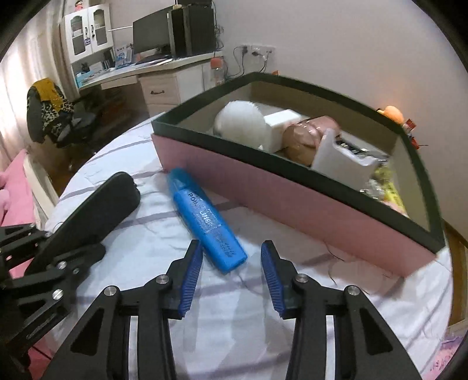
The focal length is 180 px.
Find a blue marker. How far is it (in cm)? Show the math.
Location: (202, 216)
Edge pixels: (189, 230), (216, 210)
Apparent size = √((216 - 189)² + (230 - 210)²) = 34 px
Physical size ≈ 2.6 cm
Depth = focal length × physical size / apparent size = 180 × 2.6 / 34 = 13.8 cm
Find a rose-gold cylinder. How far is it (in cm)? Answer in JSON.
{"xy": [307, 137], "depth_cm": 15.3}
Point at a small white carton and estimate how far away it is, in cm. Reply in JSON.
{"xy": [280, 125], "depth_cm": 16.8}
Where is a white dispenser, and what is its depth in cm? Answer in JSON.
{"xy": [342, 163], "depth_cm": 12.1}
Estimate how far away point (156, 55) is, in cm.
100.9
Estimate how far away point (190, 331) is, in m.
0.091
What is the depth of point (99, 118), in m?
1.307
